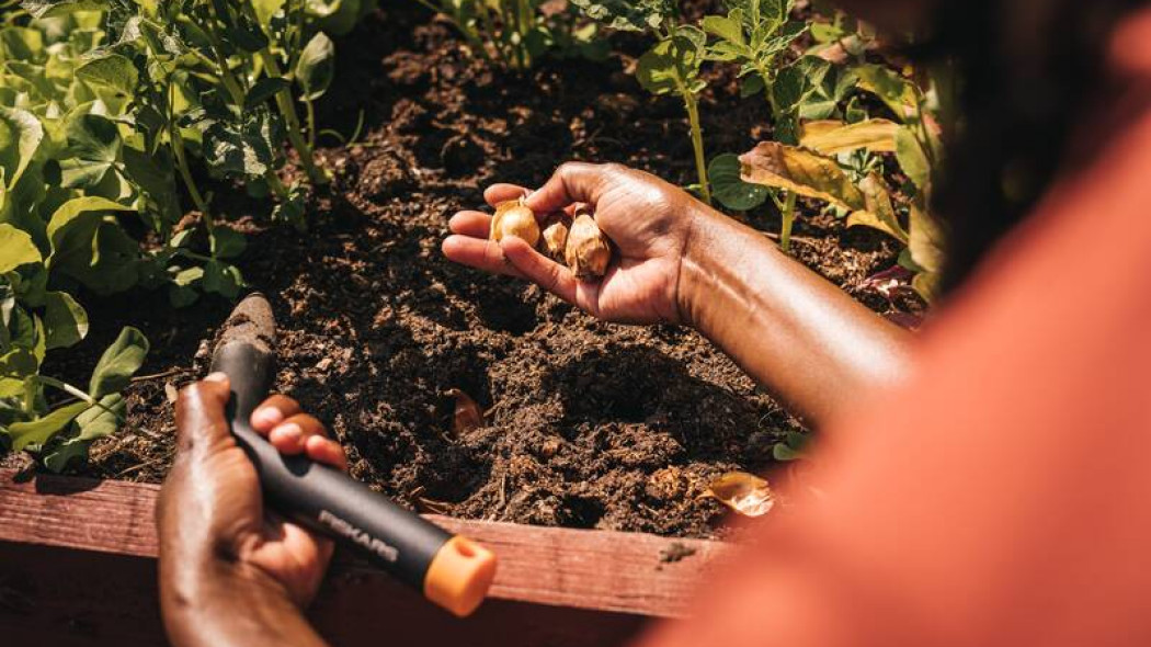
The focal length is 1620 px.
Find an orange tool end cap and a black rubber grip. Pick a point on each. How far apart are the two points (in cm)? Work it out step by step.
Orange tool end cap: at (459, 576), depth ≈ 74.2 cm
Black rubber grip: at (322, 481), depth ≈ 78.0 cm
Gap across the image ≈ 7.9 cm
Depth gap = 78.0 − 74.2 = 3.8 cm
Distance = √(gap across the image² + depth gap²) = √(7.9² + 3.8²) = 8.8 cm
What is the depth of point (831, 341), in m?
0.832
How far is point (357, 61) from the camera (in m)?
1.143
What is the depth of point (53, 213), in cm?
95.0
